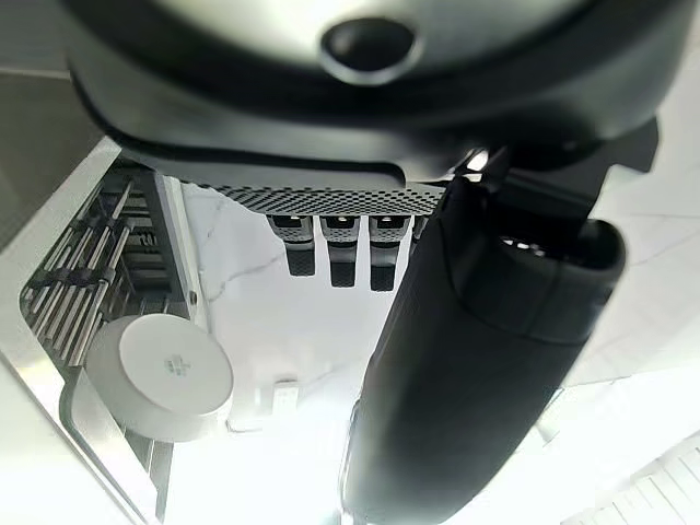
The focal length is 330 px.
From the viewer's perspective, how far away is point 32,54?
107 mm

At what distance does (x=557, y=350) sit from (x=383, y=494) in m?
0.059

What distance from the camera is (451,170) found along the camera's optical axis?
0.205 feet

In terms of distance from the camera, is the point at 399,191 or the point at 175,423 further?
the point at 175,423

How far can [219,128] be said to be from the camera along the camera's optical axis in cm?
5.4

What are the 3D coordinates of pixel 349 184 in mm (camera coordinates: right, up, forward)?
(-4, 20, 70)

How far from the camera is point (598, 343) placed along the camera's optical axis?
0.978 meters

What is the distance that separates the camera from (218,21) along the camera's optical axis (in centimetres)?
4.2

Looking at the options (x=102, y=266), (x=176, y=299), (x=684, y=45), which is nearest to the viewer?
(x=684, y=45)

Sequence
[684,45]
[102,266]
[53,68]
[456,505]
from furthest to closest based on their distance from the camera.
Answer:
[102,266]
[53,68]
[456,505]
[684,45]

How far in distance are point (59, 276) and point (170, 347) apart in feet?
0.540

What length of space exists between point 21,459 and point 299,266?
14.8 cm

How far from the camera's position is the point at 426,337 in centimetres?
6.6

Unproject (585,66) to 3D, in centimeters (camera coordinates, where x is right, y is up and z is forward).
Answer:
(3.0, 2.8, 4.4)

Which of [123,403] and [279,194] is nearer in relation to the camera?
[279,194]

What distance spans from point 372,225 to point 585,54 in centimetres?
11.6

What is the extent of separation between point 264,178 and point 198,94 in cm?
2.0

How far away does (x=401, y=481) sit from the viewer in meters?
0.082

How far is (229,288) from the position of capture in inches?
28.66

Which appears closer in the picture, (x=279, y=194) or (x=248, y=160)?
(x=248, y=160)

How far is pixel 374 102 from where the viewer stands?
0.050 m

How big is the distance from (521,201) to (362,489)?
0.082m

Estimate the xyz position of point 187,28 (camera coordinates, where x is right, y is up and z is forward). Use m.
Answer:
(-0.023, 0.032, 0.043)
